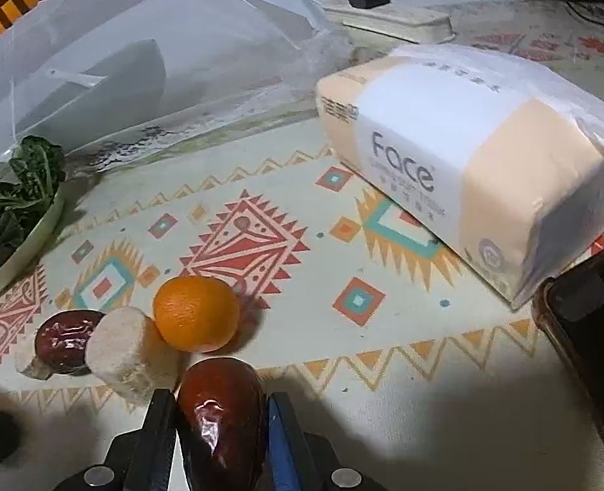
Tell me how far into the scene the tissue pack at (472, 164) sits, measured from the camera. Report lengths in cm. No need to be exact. around 12 centimetres
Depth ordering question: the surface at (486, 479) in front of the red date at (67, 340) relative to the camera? yes
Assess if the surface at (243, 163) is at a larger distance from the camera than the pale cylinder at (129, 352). yes
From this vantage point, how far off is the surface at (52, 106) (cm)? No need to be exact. around 31 centimetres
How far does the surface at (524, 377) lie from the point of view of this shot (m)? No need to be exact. around 0.12 metres
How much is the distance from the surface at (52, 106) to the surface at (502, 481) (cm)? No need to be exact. around 43 centimetres
